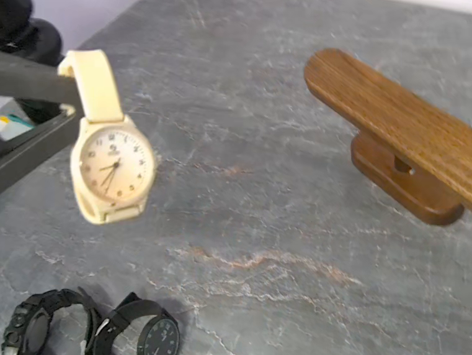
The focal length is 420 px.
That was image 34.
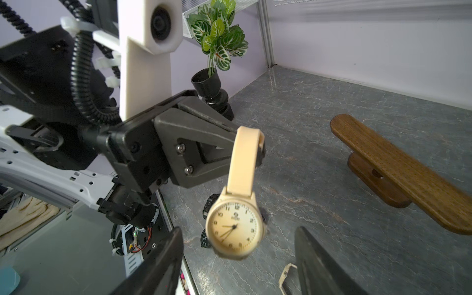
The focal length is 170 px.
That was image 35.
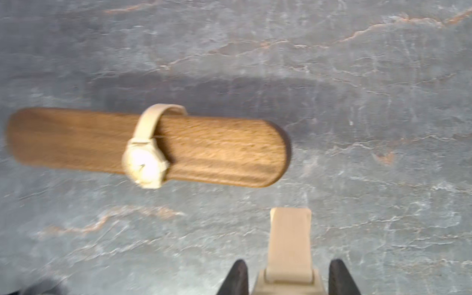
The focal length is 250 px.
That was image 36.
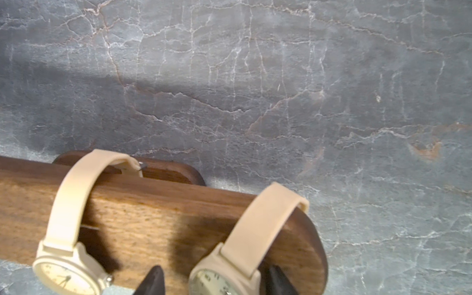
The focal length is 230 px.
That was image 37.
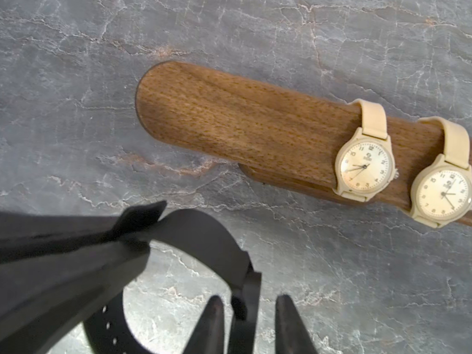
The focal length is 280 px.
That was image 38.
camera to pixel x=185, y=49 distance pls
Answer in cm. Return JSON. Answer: {"value_cm": 27.0}
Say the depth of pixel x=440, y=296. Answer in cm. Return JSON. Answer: {"value_cm": 23.4}
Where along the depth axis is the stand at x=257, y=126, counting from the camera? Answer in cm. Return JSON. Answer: {"value_cm": 16.9}
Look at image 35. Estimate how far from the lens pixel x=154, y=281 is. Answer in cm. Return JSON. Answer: {"value_cm": 6.9}
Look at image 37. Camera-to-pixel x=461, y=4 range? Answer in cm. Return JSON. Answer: {"value_cm": 17.3}
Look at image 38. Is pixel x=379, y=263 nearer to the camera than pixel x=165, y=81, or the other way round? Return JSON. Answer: {"value": "pixel x=165, y=81"}
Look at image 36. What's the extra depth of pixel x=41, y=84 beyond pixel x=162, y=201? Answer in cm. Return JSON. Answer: {"value_cm": 8.9}
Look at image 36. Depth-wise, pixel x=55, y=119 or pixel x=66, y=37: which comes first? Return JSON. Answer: {"value": "pixel x=55, y=119"}
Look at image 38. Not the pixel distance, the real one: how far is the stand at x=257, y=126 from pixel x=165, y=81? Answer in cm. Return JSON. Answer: {"value_cm": 6.3}
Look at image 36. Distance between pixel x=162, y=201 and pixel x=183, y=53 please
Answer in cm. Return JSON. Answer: {"value_cm": 16.7}
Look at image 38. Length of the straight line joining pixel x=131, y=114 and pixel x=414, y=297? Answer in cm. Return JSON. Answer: {"value_cm": 28.1}
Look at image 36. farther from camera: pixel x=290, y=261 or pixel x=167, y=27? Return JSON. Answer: {"value": "pixel x=167, y=27"}
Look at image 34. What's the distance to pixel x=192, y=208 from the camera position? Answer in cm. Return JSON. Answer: {"value_cm": 45.8}
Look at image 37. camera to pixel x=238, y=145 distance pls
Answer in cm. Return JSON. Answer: {"value_cm": 18.0}
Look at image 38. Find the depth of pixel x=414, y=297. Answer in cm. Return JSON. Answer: {"value_cm": 23.3}
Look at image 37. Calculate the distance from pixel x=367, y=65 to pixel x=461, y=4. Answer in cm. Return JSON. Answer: {"value_cm": 6.9}
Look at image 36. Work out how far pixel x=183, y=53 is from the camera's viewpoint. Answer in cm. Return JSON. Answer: {"value_cm": 32.7}
